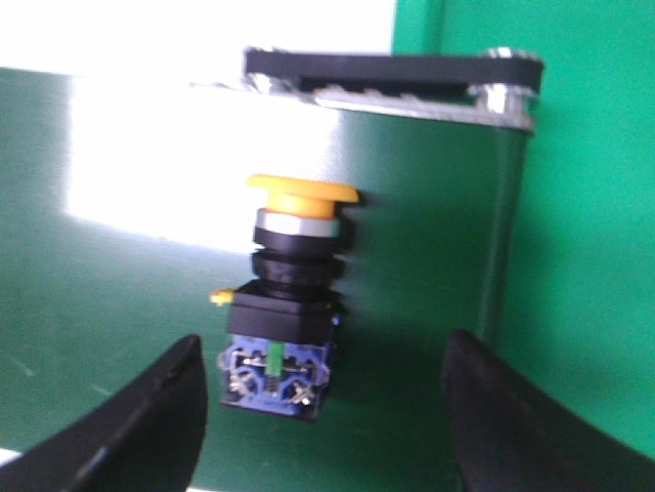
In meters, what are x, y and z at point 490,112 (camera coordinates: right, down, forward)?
(0.059, -0.043, 0.181)

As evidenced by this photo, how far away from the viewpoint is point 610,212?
244mm

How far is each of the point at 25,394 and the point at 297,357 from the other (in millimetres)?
112

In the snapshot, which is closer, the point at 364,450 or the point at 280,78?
the point at 364,450

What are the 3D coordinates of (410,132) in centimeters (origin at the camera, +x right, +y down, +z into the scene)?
(3.1, -3.7, 18.2)

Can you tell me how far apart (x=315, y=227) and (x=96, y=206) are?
8.8 cm

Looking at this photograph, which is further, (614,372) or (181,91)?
(614,372)

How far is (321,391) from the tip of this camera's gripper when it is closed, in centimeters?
6.0

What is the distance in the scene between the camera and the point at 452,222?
0.595ft

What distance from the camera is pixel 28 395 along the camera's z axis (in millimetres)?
195

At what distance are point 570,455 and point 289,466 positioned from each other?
142mm

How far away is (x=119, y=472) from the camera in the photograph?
0.235 ft

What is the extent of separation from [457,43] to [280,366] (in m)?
0.178

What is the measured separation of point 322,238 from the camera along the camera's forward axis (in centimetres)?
16.8

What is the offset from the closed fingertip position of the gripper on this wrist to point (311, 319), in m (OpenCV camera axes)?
(-0.007, -0.005, 0.044)

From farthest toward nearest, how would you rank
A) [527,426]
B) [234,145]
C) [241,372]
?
[234,145]
[241,372]
[527,426]

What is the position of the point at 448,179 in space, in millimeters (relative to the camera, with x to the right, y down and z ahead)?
(45, -19, 181)

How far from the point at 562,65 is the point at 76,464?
0.256m

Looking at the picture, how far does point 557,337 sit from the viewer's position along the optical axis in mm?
245

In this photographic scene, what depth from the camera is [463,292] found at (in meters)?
0.182

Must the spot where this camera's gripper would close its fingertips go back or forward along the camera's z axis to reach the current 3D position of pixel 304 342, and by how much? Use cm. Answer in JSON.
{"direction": "forward", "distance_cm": 4.3}

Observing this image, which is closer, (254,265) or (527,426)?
(527,426)

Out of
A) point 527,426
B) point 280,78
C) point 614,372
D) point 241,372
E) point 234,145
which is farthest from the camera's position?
point 614,372

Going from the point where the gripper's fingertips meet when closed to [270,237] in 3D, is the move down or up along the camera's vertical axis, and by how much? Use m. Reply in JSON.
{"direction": "up", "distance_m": 0.031}

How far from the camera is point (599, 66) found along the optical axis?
0.243 m

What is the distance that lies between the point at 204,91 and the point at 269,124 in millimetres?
28

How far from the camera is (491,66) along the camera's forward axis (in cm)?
18.3
